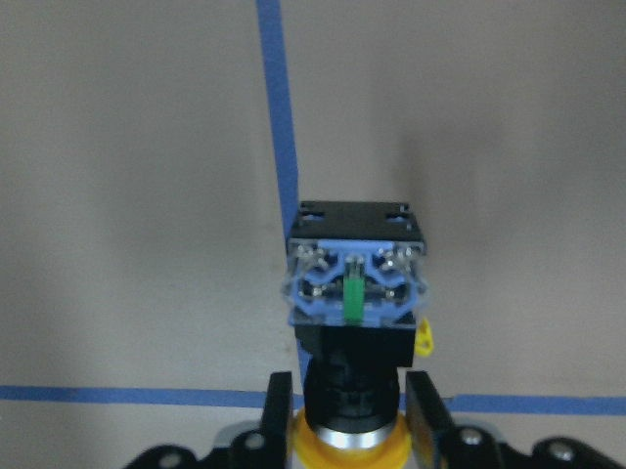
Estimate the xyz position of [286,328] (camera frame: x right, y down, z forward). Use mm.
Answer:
(-14, 46, 224)

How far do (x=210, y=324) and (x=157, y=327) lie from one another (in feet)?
0.10

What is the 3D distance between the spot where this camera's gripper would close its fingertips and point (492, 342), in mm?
84

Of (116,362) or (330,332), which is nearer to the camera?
(330,332)

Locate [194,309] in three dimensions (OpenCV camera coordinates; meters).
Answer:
(-0.061, 0.037, 0.230)

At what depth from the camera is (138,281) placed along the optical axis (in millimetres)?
232

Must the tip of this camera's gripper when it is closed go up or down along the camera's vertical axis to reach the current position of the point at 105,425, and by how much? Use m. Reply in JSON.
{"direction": "down", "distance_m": 0.051}

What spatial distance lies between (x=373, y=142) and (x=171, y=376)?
161 millimetres

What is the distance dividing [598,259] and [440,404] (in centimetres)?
10.8

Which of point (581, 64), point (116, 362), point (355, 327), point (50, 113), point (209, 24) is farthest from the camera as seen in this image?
point (116, 362)

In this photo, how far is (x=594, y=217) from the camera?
7.34 inches

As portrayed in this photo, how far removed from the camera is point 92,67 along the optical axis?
209mm

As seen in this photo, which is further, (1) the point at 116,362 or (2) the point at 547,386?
(1) the point at 116,362

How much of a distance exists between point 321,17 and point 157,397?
20.8 cm

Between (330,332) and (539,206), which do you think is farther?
(539,206)

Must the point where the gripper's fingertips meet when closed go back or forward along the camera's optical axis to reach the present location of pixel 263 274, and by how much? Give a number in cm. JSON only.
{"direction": "forward", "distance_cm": 5.8}

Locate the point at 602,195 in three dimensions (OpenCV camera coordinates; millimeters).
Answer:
(117, -16, 184)

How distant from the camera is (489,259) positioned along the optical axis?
0.650 ft

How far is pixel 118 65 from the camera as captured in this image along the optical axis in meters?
0.21

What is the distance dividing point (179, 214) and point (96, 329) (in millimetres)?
84

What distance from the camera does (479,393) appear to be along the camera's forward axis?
0.702 ft

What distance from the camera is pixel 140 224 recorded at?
22.4cm

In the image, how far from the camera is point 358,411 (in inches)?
4.93

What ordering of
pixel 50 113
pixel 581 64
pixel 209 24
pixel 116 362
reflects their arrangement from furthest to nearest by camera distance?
pixel 116 362
pixel 50 113
pixel 209 24
pixel 581 64

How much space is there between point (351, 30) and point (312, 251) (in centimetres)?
11.5

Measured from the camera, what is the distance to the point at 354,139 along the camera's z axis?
196 mm

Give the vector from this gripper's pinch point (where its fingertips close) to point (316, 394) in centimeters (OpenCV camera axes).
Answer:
(-1.2, -1.3, -3.1)
